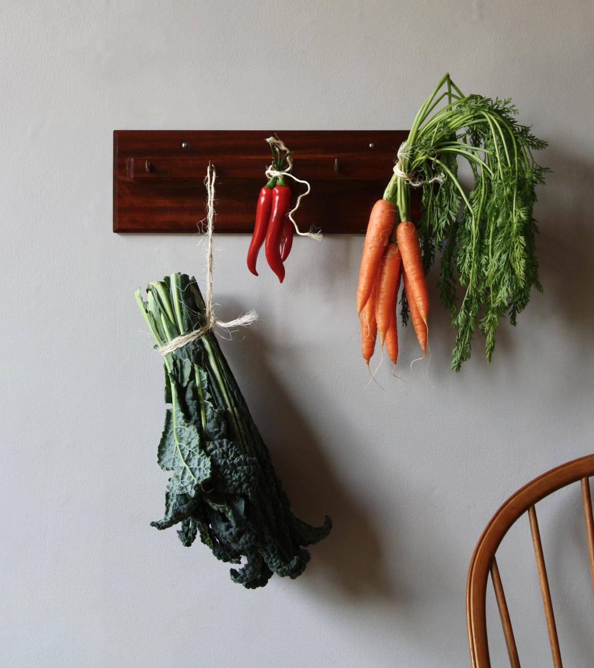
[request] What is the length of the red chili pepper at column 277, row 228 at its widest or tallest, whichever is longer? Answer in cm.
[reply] approx. 12.5 centimetres
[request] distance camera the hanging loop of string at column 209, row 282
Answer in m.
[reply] approx. 1.148 metres
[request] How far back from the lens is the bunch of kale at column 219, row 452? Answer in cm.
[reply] approx. 107.0 centimetres
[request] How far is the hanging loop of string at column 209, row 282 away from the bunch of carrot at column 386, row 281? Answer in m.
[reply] approx. 0.224 metres
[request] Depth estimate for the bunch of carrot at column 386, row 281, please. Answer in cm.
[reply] approx. 113.9 centimetres
